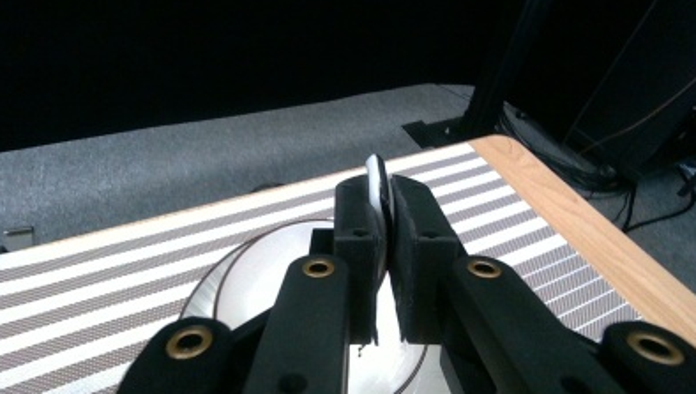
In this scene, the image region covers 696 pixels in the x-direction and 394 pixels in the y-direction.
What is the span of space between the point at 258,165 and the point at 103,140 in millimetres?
556

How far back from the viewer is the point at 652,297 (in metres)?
0.318

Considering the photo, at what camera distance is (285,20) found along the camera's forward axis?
104.5 centimetres

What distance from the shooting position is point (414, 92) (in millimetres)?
1733

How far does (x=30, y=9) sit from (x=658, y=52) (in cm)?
148.7

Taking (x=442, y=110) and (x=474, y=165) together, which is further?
(x=442, y=110)

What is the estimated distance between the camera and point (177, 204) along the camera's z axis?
114.4 centimetres

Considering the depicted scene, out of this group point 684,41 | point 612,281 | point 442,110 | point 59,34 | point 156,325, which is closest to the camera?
point 156,325

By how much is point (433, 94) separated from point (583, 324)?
1562 mm

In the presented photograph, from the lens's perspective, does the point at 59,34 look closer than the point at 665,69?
Yes

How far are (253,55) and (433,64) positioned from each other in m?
0.631

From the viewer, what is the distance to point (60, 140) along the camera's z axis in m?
1.044

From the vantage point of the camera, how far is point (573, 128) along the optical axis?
1.195m

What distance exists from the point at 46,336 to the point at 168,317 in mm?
76

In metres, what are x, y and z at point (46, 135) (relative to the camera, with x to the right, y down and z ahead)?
(-0.819, -0.169, 1.018)

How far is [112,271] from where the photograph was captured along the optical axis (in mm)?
286

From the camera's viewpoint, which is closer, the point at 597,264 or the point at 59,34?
the point at 597,264

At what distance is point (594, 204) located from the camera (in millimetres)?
1300

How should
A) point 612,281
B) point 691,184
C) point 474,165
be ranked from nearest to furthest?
point 612,281, point 474,165, point 691,184

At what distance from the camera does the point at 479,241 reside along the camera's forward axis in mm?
342

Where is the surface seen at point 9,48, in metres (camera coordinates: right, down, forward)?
(-0.767, -0.337, 0.846)

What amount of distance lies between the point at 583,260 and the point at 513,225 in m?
0.064

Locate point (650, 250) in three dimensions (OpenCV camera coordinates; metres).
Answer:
(0.939, 0.164, 1.202)
